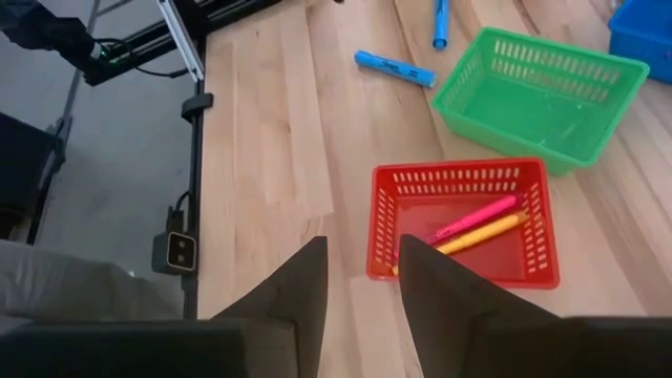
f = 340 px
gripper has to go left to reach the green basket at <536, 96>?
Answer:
No.
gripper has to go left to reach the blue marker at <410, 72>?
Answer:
No.
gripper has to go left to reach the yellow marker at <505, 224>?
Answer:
No.
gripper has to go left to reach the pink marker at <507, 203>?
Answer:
No.
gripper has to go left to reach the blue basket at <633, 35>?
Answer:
No.
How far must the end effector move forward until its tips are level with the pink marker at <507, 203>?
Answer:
Close to 0.204 m.
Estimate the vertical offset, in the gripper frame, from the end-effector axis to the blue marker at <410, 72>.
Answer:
The up/down move of the end effector in its own frame that lines it up with the blue marker at <410, 72> is 0.045 m up.
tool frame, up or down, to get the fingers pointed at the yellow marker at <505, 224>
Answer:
It's down in the gripper's frame.
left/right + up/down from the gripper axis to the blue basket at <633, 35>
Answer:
Move 0.264 m to the right and 0.081 m up.
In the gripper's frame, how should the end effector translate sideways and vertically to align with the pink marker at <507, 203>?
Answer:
The alignment correction needed for the pink marker at <507, 203> in gripper coordinates is 0.157 m to the right and 0.069 m down.
